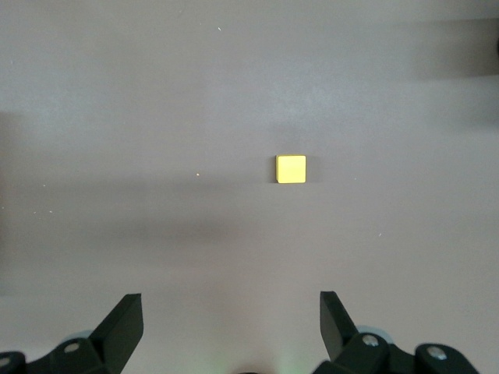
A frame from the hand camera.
### How wide is the yellow block, for grasping purposes?
0.052 meters

### depth of the yellow block
0.550 meters

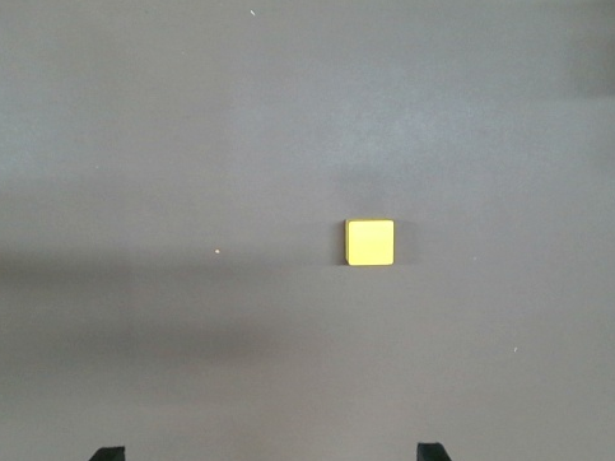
### depth of the yellow block
0.549 meters

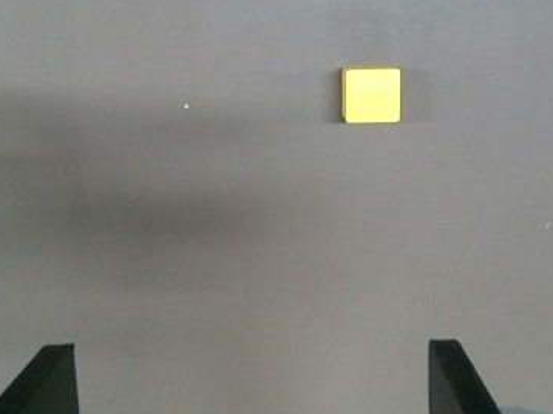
### depth of the yellow block
0.548 meters

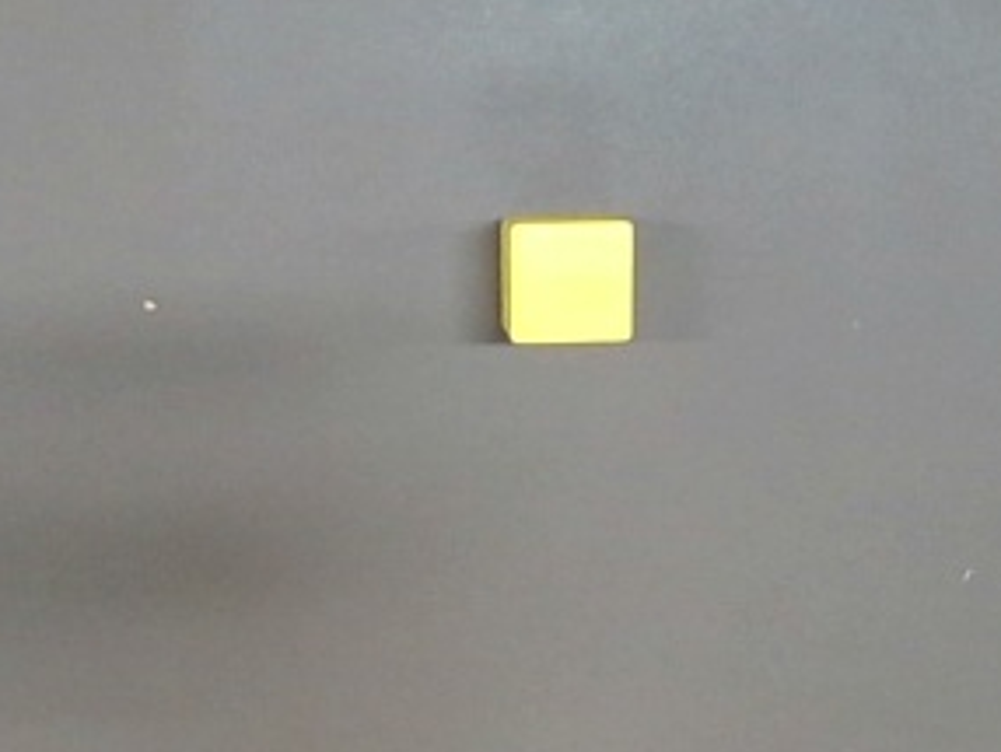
### depth of the yellow block
0.550 meters

